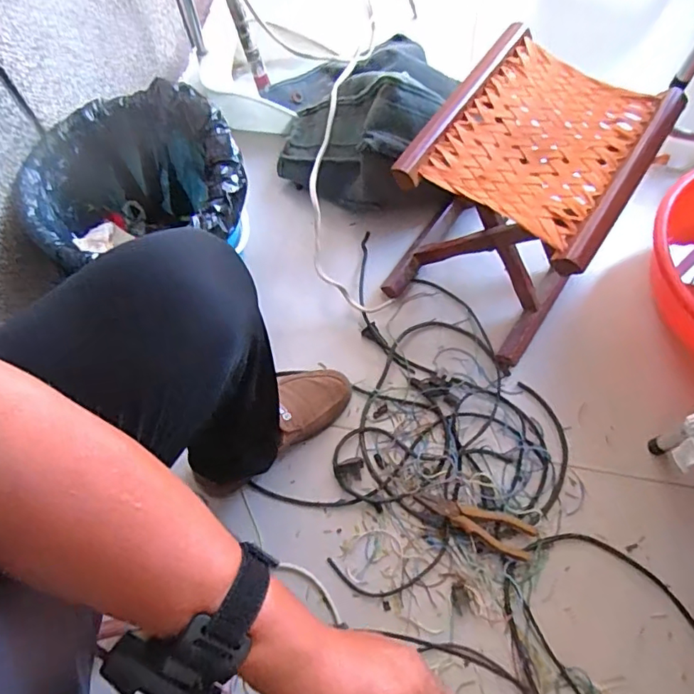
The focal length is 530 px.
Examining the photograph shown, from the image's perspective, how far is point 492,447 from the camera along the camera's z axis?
78.4cm

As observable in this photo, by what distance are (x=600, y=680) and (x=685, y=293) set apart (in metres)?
0.566

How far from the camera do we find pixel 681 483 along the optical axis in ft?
2.474

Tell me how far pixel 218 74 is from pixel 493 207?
722 millimetres

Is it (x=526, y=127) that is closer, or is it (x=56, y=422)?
(x=56, y=422)

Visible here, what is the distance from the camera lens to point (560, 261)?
0.580 m

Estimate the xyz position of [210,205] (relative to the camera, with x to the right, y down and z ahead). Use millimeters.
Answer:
(-174, -180, 677)

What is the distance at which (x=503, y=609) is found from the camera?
696 mm

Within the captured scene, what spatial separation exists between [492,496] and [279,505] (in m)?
0.303

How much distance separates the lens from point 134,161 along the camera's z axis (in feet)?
2.727

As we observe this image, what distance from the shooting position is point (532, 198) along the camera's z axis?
24.73 inches

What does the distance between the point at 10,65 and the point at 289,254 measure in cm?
47.1

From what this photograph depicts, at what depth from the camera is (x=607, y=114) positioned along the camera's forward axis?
66.6 cm

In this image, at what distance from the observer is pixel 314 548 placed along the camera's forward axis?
0.745 metres

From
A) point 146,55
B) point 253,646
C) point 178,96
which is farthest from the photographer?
point 146,55

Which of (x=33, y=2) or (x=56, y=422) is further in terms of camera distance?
(x=33, y=2)

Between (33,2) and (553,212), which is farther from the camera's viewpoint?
(33,2)

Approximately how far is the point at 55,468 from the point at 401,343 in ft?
2.105

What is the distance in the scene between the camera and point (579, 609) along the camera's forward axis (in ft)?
2.269

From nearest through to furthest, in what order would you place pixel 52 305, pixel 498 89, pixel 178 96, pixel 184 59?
pixel 52 305, pixel 498 89, pixel 178 96, pixel 184 59

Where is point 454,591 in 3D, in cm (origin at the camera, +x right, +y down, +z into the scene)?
(14.4, 32.7, 71.0)

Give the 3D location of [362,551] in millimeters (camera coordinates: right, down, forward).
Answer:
(22, 284, 738)

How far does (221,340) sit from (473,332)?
0.537 m
